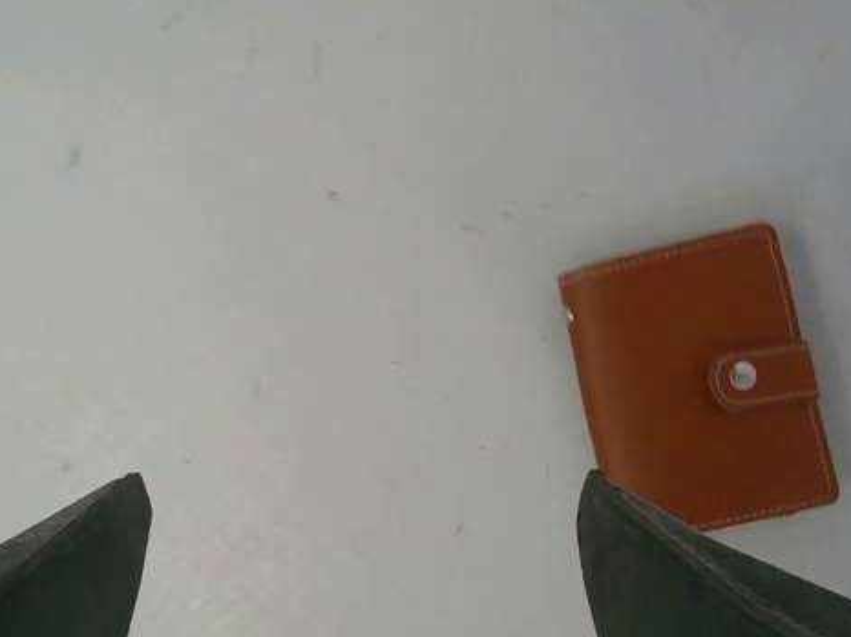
Q1. Before grasping the reddish-brown leather bifold card holder seen at (698, 382), should you move the gripper right?
A1. yes

Q2. Along the viewing direction, how far away is the reddish-brown leather bifold card holder seen at (698, 382)? Use a full sentence.
A2. The camera's distance to the reddish-brown leather bifold card holder seen at (698, 382) comes out to 28.1 cm.

